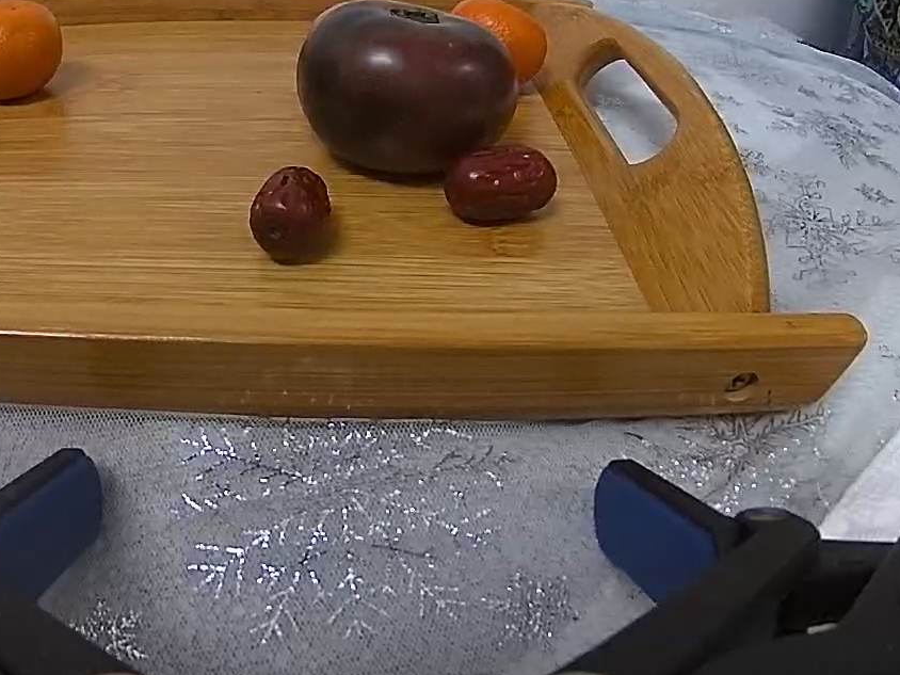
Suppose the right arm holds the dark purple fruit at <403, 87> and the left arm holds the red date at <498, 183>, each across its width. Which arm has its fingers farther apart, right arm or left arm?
right arm
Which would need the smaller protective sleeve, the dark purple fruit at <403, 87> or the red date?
the red date
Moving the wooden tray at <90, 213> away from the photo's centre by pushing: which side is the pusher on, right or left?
right
